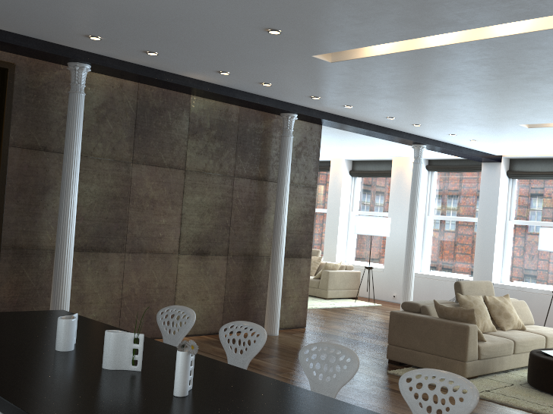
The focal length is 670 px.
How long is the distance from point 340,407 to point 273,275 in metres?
5.95

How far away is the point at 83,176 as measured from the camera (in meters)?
7.14

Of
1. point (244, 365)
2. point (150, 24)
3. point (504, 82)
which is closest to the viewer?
point (244, 365)

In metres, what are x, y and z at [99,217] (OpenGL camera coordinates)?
(-1.91, -0.11, -7.28)

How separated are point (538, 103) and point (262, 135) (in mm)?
3401

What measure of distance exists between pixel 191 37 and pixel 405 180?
8757 mm

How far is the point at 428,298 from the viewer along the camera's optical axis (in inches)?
520

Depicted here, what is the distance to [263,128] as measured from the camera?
8861 mm

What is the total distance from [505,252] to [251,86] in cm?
692

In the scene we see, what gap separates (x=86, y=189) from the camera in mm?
7179

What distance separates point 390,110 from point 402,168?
18.2ft

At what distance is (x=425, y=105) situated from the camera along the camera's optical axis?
8.00 meters

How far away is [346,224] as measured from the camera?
15255 mm

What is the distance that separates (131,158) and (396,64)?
3132 millimetres

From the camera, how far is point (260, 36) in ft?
18.4

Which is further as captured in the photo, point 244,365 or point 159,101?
point 159,101

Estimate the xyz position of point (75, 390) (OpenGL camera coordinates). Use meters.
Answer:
(-0.82, -0.75, -2.75)

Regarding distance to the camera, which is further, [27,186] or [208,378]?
[27,186]

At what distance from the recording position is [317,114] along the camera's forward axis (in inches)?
351

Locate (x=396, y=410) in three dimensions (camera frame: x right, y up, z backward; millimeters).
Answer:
(990, -1688, -5523)

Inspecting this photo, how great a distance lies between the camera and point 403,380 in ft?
10.7

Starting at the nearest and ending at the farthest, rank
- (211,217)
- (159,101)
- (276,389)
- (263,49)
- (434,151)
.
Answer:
(276,389) → (263,49) → (159,101) → (211,217) → (434,151)

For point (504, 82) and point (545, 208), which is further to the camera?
point (545, 208)
